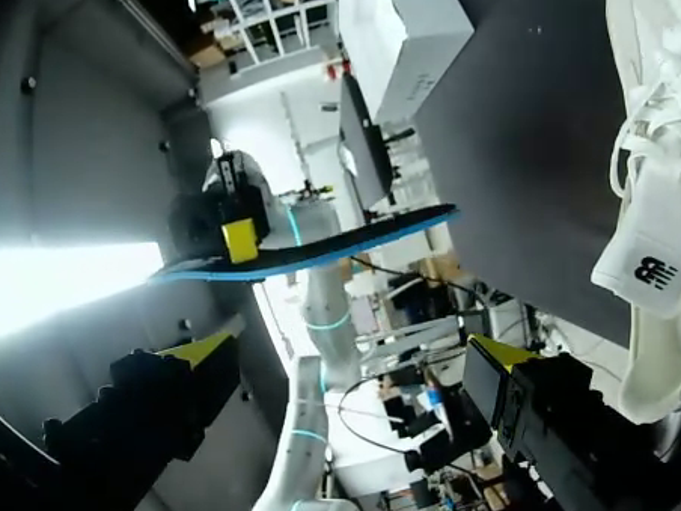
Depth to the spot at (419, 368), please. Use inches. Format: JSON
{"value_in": 85.4}
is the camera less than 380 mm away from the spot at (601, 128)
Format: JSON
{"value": true}
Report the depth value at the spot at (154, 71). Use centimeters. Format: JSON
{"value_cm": 328.1}
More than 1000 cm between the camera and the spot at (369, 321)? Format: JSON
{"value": false}
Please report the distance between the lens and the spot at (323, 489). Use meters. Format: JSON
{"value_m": 4.413}
